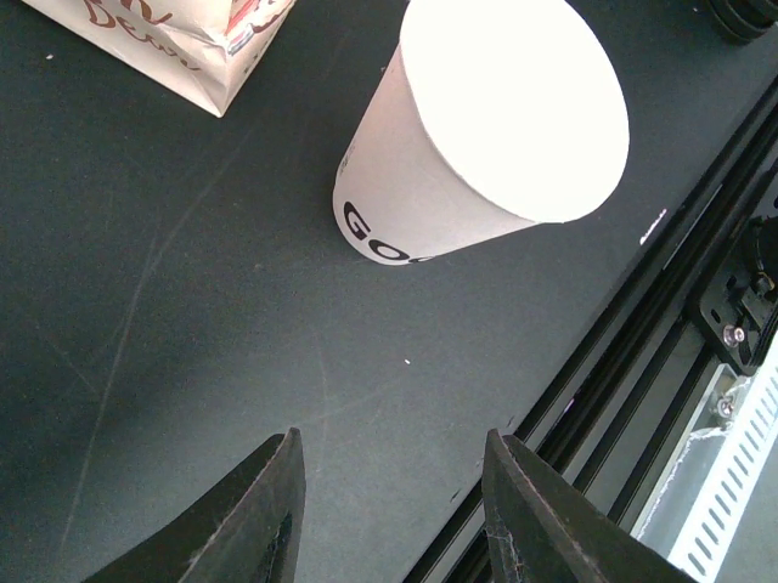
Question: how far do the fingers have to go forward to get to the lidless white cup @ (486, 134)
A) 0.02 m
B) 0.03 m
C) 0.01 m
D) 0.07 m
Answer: D

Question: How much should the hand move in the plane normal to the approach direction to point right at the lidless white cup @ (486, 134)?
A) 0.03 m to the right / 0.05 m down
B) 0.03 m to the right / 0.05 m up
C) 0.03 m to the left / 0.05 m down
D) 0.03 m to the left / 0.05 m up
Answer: B

